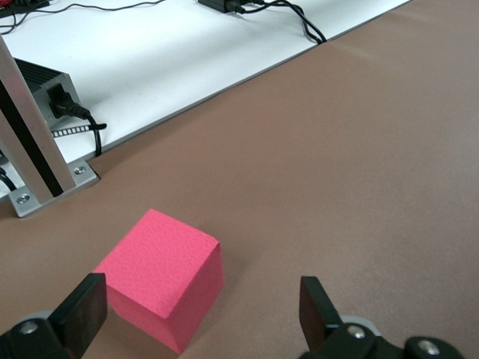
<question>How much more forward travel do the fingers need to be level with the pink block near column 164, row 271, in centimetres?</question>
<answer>4.0 cm in the pointing direction.</answer>
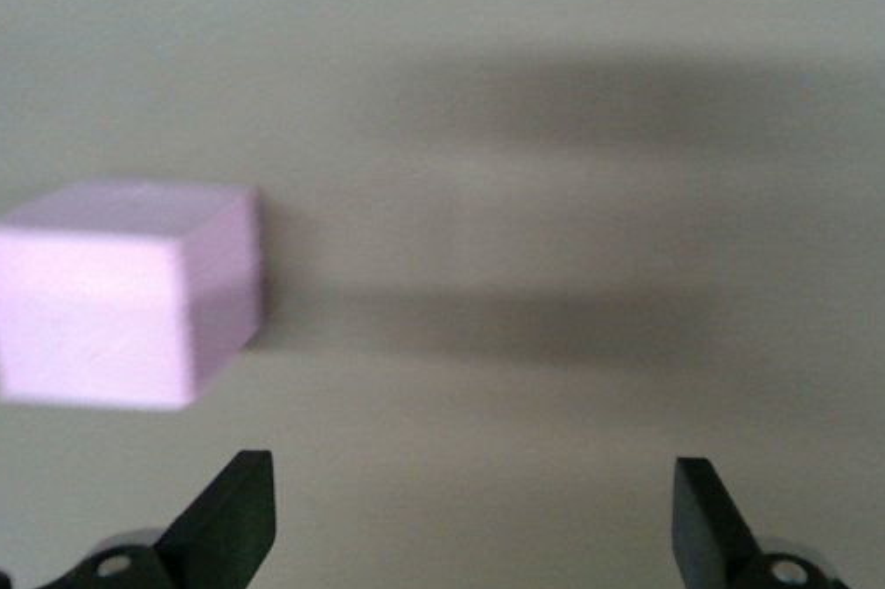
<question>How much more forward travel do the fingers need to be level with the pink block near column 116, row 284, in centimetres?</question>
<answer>4.9 cm in the pointing direction.</answer>
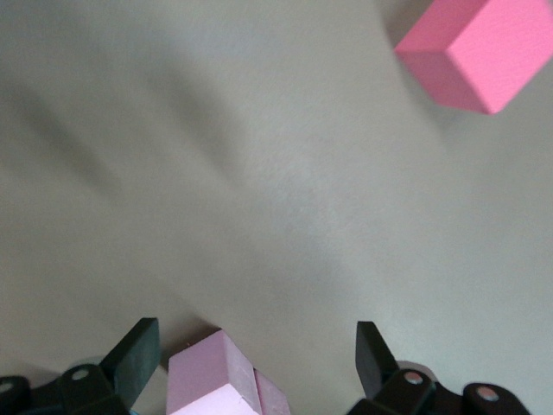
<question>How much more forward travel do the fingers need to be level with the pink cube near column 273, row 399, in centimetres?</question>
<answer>16.1 cm in the pointing direction.</answer>
